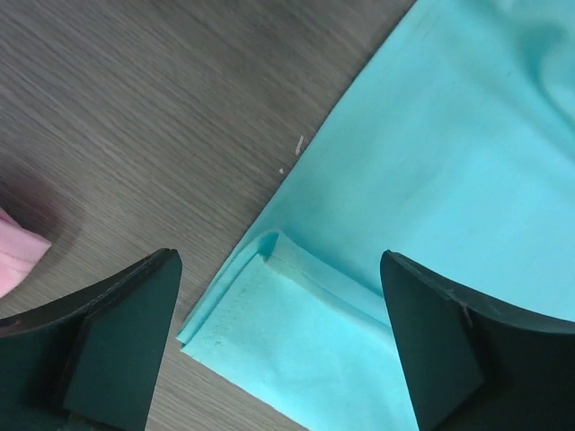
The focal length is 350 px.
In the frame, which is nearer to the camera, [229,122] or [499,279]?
[229,122]

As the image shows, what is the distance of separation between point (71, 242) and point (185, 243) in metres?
0.065

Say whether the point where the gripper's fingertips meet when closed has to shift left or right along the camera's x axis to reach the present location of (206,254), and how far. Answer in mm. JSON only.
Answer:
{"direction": "left", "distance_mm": 45}

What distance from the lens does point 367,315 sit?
21.9 cm

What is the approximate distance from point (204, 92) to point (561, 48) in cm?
19.0

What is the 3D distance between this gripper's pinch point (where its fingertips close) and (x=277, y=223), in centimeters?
6.0

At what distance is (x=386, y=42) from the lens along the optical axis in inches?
7.57

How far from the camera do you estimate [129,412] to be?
0.334ft

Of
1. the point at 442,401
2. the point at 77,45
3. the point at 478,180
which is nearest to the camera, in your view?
the point at 442,401

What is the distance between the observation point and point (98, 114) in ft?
0.622

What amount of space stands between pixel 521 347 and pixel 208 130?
17.3 cm

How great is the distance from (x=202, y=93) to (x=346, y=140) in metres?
0.084

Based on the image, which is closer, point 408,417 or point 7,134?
point 7,134

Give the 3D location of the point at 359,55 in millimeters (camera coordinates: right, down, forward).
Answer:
(39, -89, 193)

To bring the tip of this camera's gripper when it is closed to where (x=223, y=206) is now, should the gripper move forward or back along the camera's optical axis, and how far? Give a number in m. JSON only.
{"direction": "forward", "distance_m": 0.054}

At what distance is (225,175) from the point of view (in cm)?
20.0

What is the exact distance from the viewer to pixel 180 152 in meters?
0.196

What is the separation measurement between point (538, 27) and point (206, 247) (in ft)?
0.724

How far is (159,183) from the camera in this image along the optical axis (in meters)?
0.199

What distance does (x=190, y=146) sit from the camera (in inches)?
7.72

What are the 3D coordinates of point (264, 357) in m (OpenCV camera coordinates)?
(-0.015, 0.086, 0.215)

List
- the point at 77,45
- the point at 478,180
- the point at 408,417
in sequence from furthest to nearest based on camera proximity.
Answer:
the point at 408,417, the point at 478,180, the point at 77,45

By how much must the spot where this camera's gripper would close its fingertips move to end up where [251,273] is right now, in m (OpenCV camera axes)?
(-0.018, 0.014, 0.057)

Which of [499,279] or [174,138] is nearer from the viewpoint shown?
[174,138]

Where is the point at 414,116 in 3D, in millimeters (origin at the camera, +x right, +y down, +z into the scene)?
(72, -58, 201)

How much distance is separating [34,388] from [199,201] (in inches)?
5.68

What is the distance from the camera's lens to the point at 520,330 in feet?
0.213
